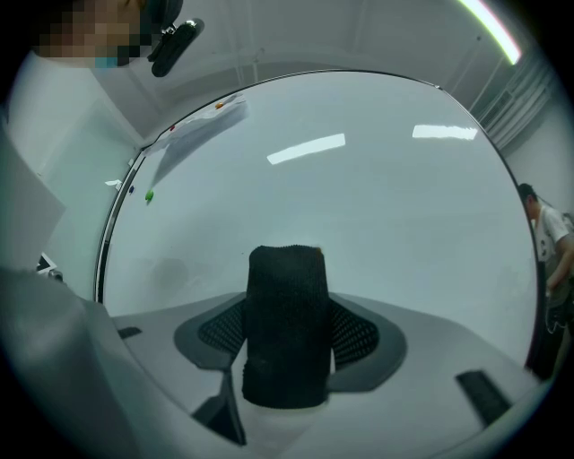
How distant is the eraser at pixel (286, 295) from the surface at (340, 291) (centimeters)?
4.3 centimeters
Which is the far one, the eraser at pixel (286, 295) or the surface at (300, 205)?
the surface at (300, 205)
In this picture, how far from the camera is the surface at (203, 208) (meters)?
0.163 meters
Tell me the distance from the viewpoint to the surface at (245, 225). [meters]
0.137 meters
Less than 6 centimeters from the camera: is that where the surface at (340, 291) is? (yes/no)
no
